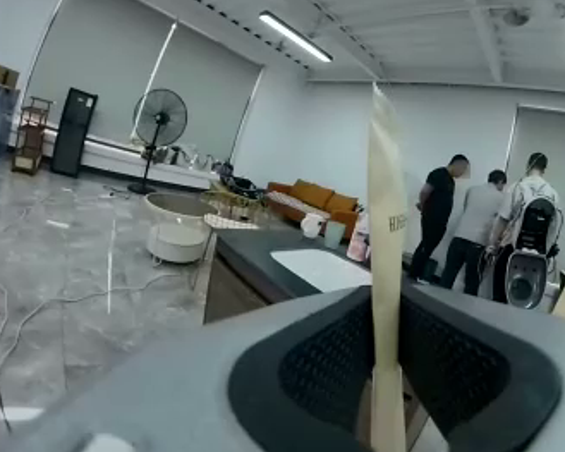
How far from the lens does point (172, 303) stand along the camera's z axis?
1.820m

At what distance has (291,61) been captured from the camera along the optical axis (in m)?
4.795

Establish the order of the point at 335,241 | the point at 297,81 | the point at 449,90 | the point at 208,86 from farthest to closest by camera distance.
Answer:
1. the point at 297,81
2. the point at 208,86
3. the point at 449,90
4. the point at 335,241

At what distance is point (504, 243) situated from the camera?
5.262ft

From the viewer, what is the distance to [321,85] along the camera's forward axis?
4.876 m

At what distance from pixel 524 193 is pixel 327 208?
3000 mm

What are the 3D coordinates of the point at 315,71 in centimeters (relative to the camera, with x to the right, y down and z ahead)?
(50.4, -322.5, 489.7)

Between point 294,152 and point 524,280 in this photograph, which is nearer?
point 524,280

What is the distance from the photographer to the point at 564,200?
5.961 ft

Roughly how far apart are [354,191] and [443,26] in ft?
9.178

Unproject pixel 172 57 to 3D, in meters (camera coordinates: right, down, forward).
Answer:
(-2.006, -2.570, 3.874)

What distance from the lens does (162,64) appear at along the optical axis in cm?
384.6

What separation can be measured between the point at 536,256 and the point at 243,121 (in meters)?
5.049

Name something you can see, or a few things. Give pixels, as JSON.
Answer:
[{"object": "flat tan packet", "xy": [383, 239]}]

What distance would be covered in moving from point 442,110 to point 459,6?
1821mm

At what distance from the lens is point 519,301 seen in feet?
4.647

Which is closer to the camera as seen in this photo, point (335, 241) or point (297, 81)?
point (335, 241)

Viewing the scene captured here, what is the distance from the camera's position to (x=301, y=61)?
4643 millimetres
